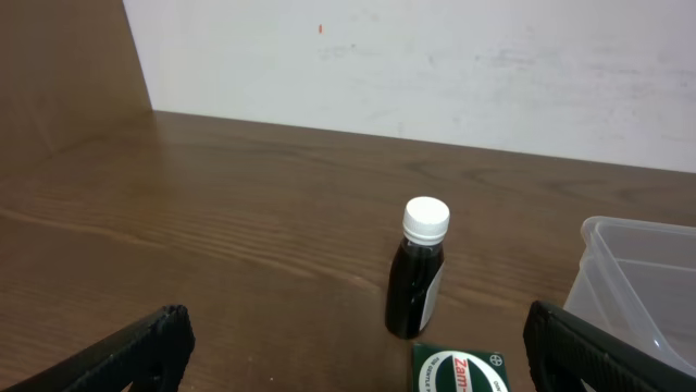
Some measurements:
**Question:** Suppose I mirror this picture across its horizontal axis. Would the container at 632,297 then appear on the right or left?
**Answer:** right

**Question:** Seen from the wrist camera, if a straight sideways move brings the gripper against the dark bottle at 419,259, which side of the dark bottle at 419,259, left or right, gets touched?
**Answer:** left

**Question:** Seen through the back of a slide of this image, which side holds the container at 632,297, left or right?
**Answer:** left

